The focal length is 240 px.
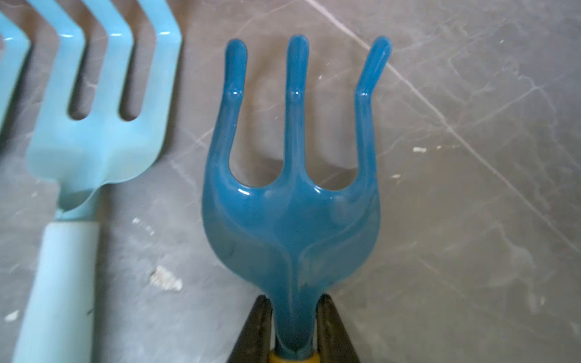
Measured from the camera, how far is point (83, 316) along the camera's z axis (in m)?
0.099

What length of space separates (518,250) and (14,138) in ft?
0.814

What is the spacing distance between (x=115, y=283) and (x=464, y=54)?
0.654 ft

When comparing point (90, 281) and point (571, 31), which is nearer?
point (90, 281)

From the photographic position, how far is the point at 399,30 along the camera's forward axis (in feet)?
0.408

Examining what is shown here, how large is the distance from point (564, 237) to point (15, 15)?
29.7 cm

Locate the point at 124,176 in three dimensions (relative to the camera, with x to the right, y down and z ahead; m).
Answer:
(-0.079, -0.002, 0.113)

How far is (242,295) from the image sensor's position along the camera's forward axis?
0.359ft

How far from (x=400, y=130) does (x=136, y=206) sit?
13.2 centimetres

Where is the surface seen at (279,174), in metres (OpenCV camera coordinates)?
(-0.005, -0.003, 0.114)

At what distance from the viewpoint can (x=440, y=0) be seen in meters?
0.126

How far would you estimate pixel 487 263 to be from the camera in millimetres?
110

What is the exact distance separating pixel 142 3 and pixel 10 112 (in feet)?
0.289

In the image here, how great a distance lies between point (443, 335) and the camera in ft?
0.351

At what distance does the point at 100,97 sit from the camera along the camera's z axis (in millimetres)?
115

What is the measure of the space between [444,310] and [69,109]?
0.201m

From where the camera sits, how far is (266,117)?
118 mm

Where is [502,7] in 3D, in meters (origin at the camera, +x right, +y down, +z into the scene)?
(0.112, -0.086, 0.126)

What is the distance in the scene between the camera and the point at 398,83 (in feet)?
0.396
